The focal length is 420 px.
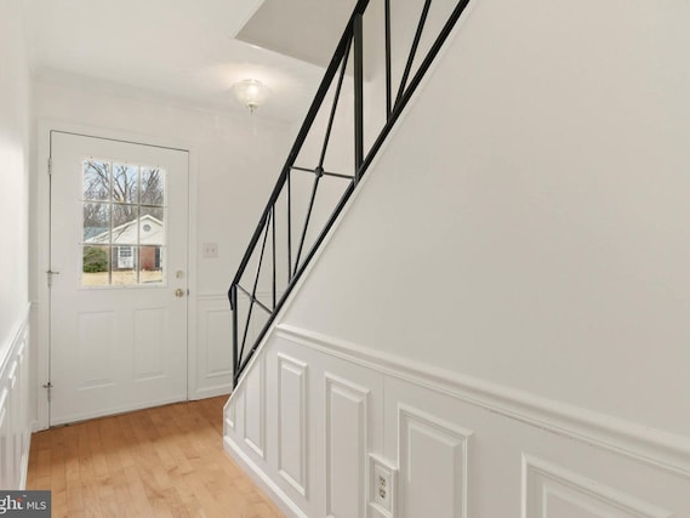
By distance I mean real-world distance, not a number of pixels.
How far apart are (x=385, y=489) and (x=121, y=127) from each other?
10.00 feet

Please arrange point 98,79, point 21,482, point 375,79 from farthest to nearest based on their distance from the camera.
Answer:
point 98,79, point 375,79, point 21,482

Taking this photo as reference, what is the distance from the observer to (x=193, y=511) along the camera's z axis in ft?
6.43

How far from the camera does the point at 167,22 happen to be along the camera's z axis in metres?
2.27

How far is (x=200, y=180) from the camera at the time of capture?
11.3 ft

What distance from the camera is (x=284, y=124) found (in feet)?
12.6

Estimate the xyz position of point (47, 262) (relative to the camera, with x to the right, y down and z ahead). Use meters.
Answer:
(-2.01, 0.02, 2.89)

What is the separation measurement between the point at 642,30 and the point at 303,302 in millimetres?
1398

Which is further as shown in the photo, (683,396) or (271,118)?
(271,118)

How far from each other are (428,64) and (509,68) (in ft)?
0.96

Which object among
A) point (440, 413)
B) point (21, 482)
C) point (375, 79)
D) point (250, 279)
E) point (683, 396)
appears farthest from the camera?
point (250, 279)

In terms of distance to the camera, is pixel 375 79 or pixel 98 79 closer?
pixel 375 79

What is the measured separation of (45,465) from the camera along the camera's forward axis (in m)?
2.40

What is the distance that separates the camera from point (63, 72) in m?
2.88

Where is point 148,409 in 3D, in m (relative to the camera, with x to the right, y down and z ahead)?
(-1.50, 1.15, 3.24)

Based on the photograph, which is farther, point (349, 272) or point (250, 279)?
point (250, 279)

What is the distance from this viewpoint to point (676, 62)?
2.29 ft

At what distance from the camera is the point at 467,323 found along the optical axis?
3.48 feet

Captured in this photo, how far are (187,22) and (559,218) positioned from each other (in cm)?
224

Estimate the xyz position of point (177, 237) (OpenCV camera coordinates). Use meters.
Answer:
(-1.33, -0.17, 3.36)

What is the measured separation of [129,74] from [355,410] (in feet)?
9.07

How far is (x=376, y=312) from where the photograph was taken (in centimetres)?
137

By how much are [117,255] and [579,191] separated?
317 centimetres
